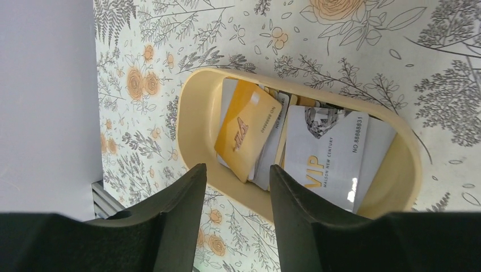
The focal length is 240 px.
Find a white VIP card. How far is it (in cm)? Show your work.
Location: (326, 130)
Edge pixels: (285, 150), (360, 162)
Span in the image = √((360 − 285)² + (162 − 150)²) = 76 px
Real span ≈ 5.3 cm
Distance = focal length × real span ÷ span in the image = 240 × 5.3 ÷ 76 = 16.7 cm
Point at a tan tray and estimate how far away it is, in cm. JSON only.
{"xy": [393, 192], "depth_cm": 16.0}
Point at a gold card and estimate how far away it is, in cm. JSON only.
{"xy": [254, 107], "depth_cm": 20.6}
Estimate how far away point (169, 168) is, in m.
0.328
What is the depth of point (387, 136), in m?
0.154
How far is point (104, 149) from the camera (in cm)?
44.5
